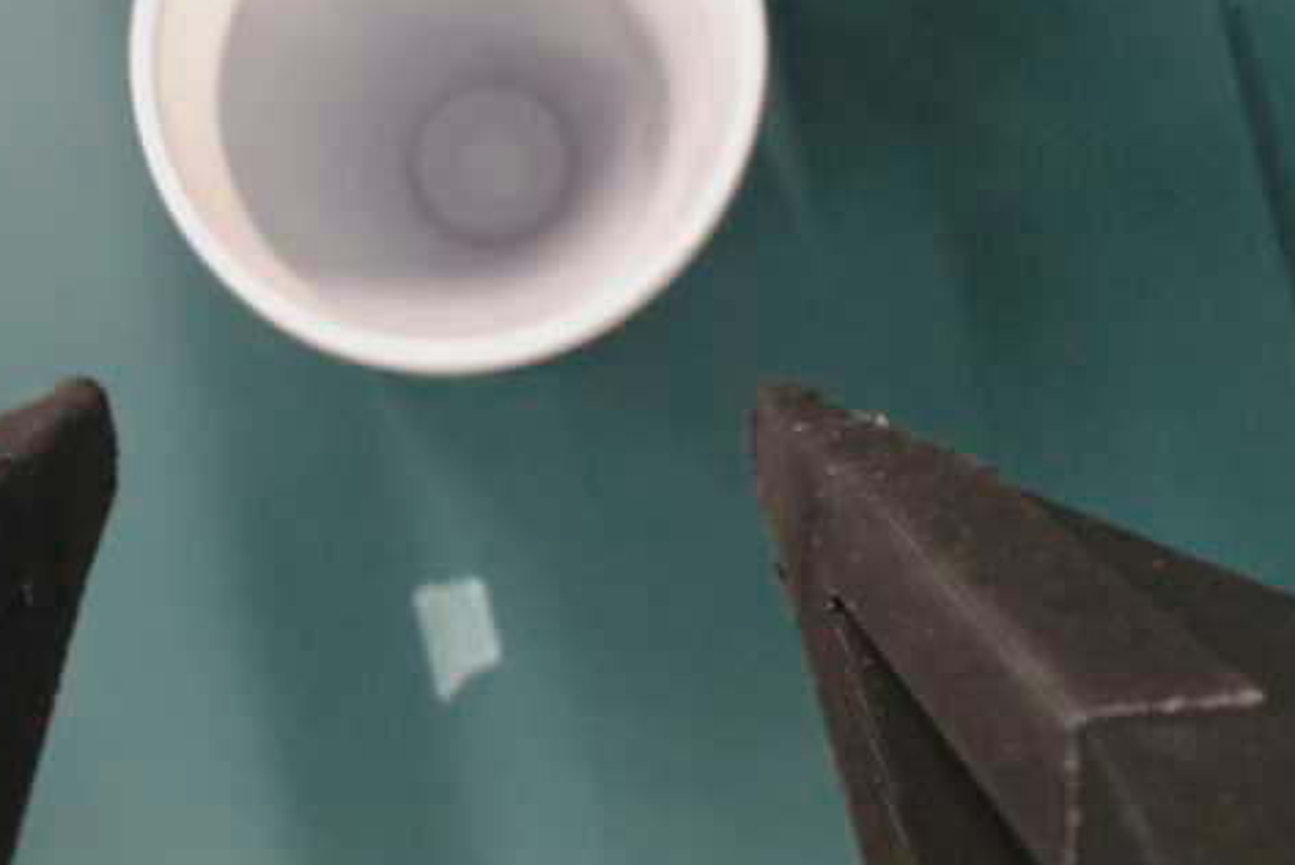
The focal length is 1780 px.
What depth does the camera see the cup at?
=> 28.9 centimeters.
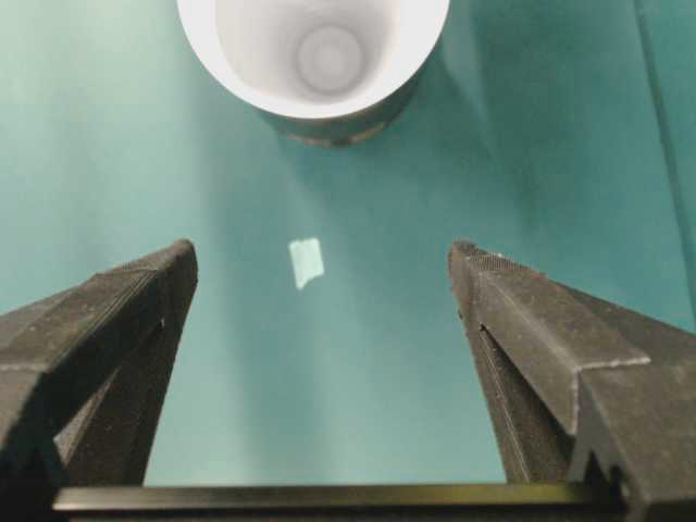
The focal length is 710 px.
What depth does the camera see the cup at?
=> 28.4 centimeters.
